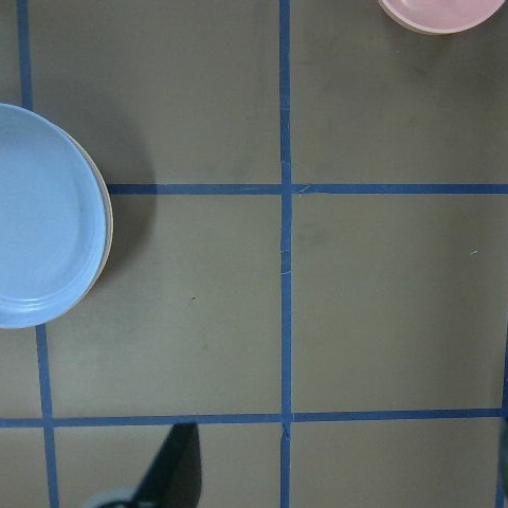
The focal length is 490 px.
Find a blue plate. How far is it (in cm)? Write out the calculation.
Location: (38, 206)
Opposite edges: (40, 116), (40, 323)
Span in pixels = 323 - 116 = 207 px
Actual span ≈ 19.1 cm
Depth = focal length * actual span / span in pixels = 490 * 19.1 / 207 = 45.2 cm
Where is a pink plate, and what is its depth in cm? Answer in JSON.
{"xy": [424, 16], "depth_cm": 45.8}
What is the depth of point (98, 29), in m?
0.460
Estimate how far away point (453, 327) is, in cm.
51.7
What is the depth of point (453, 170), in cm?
49.3
